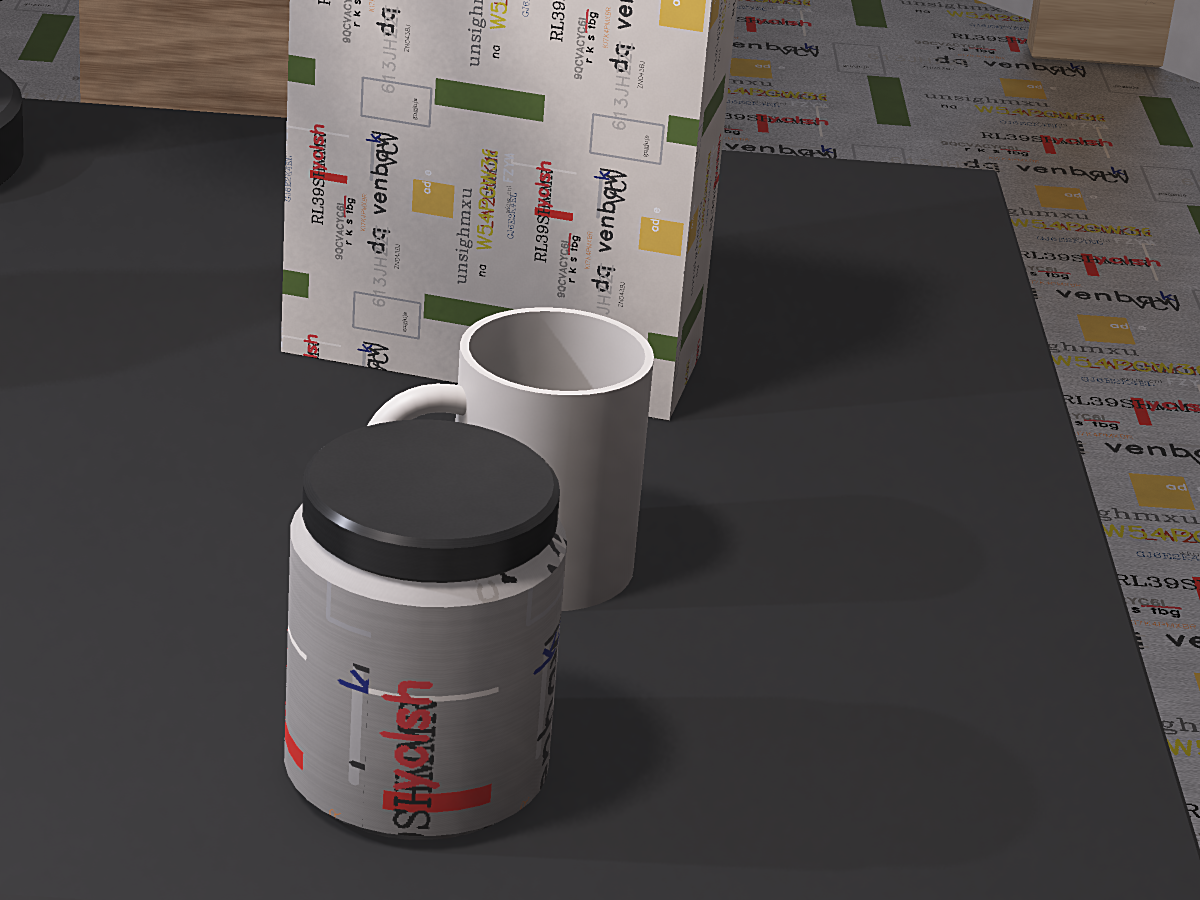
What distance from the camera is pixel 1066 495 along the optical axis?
109.7cm

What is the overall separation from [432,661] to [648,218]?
30.6 cm

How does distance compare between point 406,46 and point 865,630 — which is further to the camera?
point 406,46

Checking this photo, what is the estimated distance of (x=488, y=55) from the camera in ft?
3.516

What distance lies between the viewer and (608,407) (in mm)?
960

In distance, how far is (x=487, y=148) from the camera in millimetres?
1089

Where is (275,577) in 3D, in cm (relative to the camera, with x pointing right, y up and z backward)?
(-11.6, -4.5, -99.9)

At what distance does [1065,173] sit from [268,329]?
226.8 centimetres

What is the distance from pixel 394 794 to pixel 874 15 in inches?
118.53

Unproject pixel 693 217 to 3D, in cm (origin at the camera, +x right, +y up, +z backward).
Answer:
(3.6, 9.1, -109.3)

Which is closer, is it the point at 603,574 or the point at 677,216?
the point at 603,574

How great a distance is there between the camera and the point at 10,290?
1185mm

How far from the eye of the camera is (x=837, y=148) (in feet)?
10.921

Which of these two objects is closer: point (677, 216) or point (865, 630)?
point (865, 630)

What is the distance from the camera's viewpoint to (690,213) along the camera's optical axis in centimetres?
108.3

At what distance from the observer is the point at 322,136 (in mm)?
1103

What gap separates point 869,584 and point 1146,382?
1874 mm

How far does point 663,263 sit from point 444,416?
0.351 feet

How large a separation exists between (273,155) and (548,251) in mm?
273

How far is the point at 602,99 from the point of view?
1069 millimetres

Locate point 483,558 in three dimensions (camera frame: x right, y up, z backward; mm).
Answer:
(-34, -32, -822)
